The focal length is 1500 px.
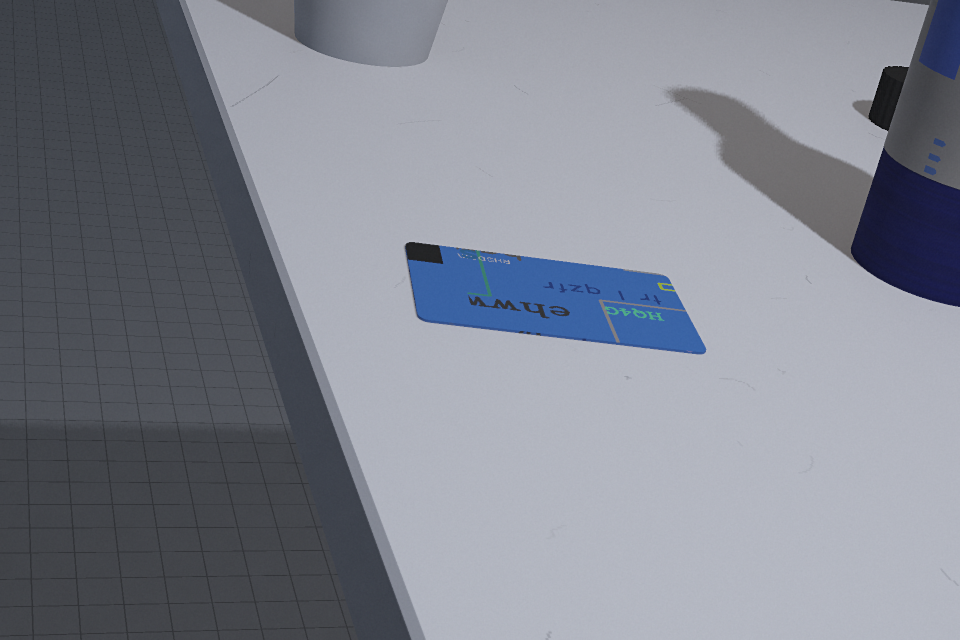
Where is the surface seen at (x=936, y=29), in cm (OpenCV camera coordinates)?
(15.0, -9.5, 49.1)

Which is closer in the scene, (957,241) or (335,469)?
(335,469)

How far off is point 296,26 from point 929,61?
0.275m

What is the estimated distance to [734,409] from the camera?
0.408 m

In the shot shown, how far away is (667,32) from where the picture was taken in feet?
2.575

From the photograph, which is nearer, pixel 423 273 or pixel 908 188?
pixel 423 273

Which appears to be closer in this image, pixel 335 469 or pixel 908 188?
pixel 335 469

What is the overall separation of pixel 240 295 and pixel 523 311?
2.086 meters

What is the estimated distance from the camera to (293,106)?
0.564 m

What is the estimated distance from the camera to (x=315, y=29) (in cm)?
62.9

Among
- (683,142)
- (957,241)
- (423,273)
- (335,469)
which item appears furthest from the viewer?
(683,142)

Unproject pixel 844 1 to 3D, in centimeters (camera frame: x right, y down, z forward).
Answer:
(23.2, -20.2, 95.1)

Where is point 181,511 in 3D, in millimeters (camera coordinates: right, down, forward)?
(-379, 243, 1900)

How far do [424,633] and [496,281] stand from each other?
0.573 ft

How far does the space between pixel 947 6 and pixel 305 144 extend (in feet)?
0.728

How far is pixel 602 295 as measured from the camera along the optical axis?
1.503ft

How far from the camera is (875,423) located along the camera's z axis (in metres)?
0.417

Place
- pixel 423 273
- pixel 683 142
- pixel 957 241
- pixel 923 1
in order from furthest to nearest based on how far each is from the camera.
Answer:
pixel 923 1, pixel 683 142, pixel 957 241, pixel 423 273

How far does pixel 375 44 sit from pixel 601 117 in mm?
99

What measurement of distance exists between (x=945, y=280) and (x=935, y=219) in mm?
22

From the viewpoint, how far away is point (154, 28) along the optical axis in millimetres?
3723

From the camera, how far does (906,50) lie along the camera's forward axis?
856 millimetres

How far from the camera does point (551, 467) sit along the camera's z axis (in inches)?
14.24
